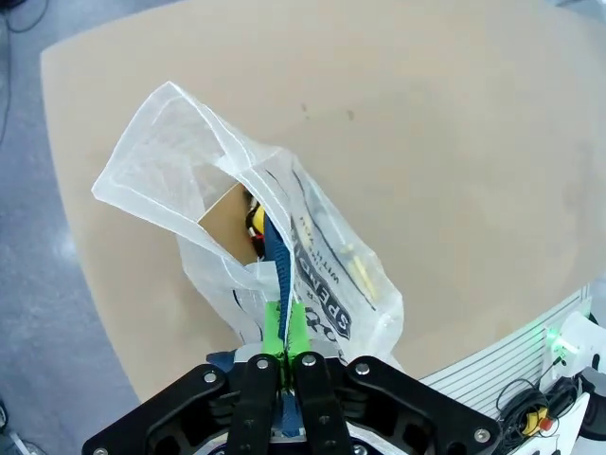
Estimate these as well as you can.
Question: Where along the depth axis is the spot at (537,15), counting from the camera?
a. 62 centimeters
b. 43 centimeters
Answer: b. 43 centimeters

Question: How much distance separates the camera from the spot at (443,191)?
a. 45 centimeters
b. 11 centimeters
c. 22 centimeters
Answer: a. 45 centimeters

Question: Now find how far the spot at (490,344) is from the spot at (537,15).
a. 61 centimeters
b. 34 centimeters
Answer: a. 61 centimeters

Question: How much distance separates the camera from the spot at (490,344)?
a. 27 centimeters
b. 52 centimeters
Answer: b. 52 centimeters

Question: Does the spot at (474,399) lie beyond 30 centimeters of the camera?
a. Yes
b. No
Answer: a. Yes

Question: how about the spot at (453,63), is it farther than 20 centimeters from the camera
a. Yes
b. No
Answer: a. Yes

